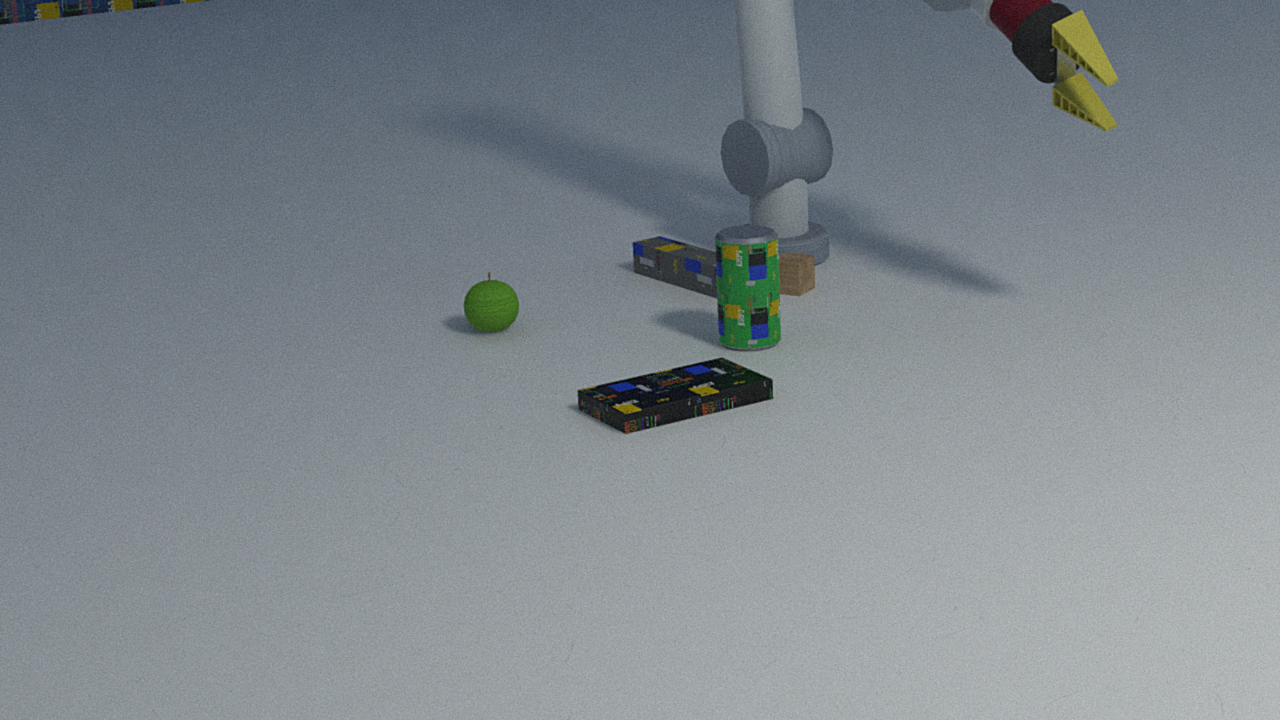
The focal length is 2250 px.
Input: Is the point at (395,199) at less than 1 m from the camera? (Y/N)
Output: N
Input: I need the depth offset of the point at (505,164) relative to the can at pixel (748,288), please.
Output: by 0.96 m
Input: The box at pixel (676,264) closer than 1.1 m to the lens? (Y/N)
Output: N
Input: From the camera's point of view, which is nearer: the block at pixel (796,273) or the point at (661,396)?
Output: That's the point at (661,396).
Input: Is the point at (819,587) farther from the camera than the point at (514,74), or is it the other way around?
Output: I think the point at (514,74).
Input: What's the distance between the block at pixel (796,273) and the box at pixel (676,264)?
Output: I get 0.15 m.
